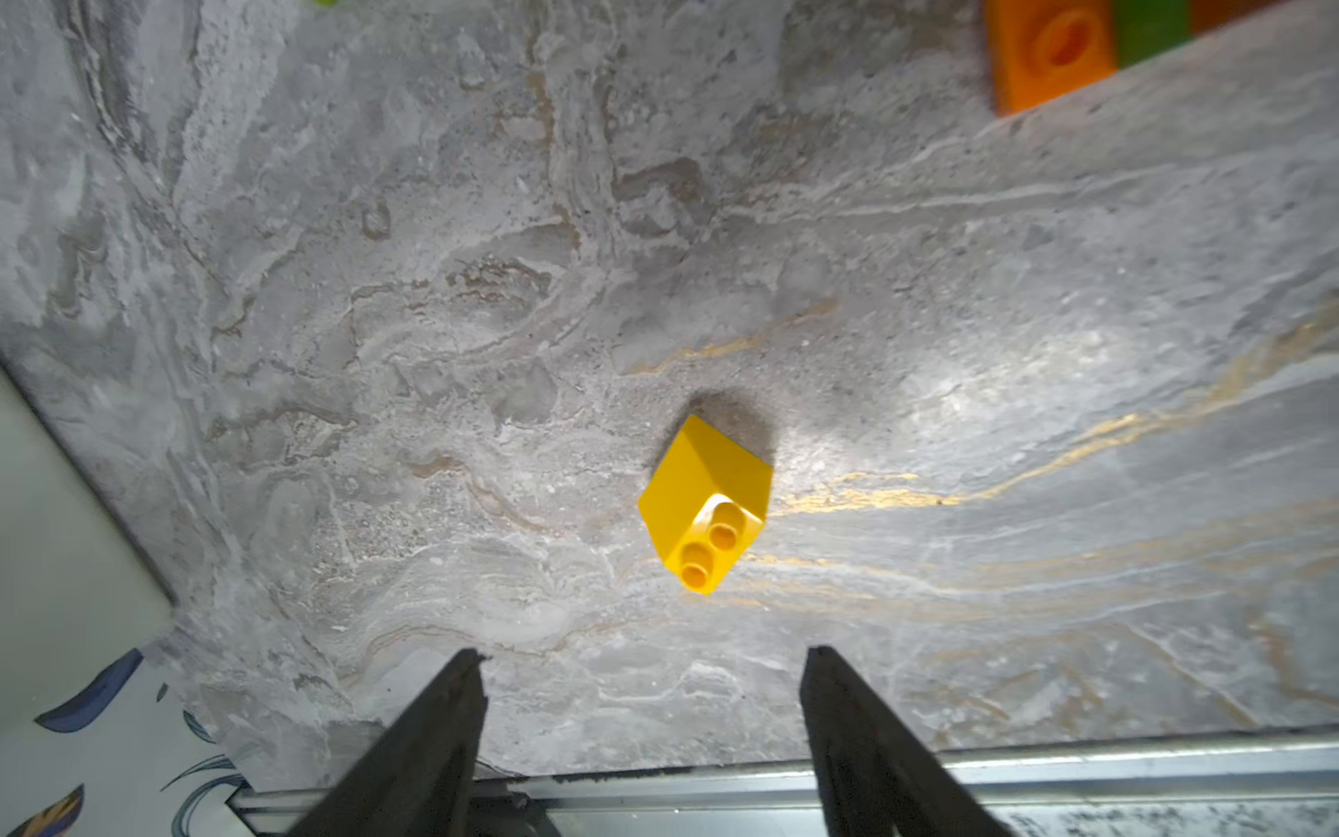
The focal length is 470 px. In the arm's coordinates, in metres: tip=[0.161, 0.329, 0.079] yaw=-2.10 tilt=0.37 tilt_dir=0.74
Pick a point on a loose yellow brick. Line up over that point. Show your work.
Loose yellow brick: at (706, 503)
Spot straight below the gripper: (702, 552)
Error right in the image ≈ 0.000 m
Error up in the image ≈ 0.015 m
Image right, in the arm's axes = (cos(yaw), sin(yaw)) = (cos(-2.10), sin(-2.10)) = (-0.505, -0.863)
Image up, in the arm's axes = (-sin(yaw), cos(yaw)) = (0.863, -0.505)
Move = error right × image right + error up × image up = 0.000 × (-0.505, -0.863) + 0.015 × (0.863, -0.505) = (0.013, -0.008) m
New position = tip + move = (0.161, 0.329) + (0.013, -0.008) = (0.174, 0.321) m
Length of the move = √(0.013² + (-0.008)²) = 0.015 m
Lined up before moving (within 0.02 m)? 0.015 < 0.02, so yes
